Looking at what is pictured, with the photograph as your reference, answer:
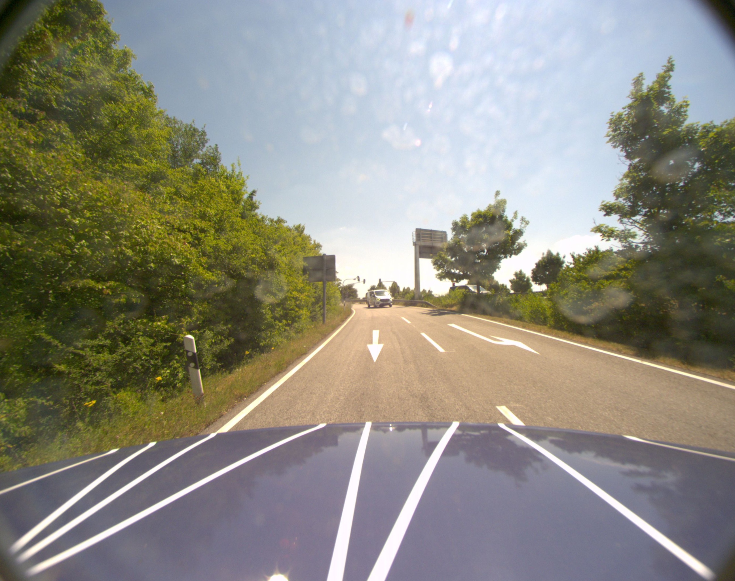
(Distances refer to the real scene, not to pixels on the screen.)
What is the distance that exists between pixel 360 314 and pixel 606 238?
15424 mm

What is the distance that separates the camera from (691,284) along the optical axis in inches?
246

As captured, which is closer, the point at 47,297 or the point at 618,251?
the point at 47,297

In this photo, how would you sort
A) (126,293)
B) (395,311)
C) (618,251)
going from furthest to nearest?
1. (395,311)
2. (618,251)
3. (126,293)

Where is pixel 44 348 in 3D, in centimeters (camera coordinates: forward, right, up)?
(360, -453, -76)

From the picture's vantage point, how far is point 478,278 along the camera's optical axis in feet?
59.7

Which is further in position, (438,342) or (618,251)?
(618,251)

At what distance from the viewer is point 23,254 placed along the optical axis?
319cm

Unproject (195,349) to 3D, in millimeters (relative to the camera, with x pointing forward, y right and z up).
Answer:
(5404, -3640, -1180)

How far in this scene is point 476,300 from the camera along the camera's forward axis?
18.6m

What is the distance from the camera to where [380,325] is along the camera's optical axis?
13177mm

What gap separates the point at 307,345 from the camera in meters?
8.66

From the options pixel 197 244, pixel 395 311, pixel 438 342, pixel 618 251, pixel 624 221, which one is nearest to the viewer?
pixel 197 244

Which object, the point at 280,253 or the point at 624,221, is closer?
the point at 280,253

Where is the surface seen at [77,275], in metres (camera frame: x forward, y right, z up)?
(4.05, -4.57, 0.28)

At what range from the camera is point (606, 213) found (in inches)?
348

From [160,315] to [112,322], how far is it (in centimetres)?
79

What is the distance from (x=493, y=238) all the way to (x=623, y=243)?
7134 mm

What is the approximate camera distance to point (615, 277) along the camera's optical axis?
24.8 ft

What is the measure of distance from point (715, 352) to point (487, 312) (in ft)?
35.2

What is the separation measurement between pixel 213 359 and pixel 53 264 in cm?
275

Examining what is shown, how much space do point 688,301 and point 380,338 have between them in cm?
776

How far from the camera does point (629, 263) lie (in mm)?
7642
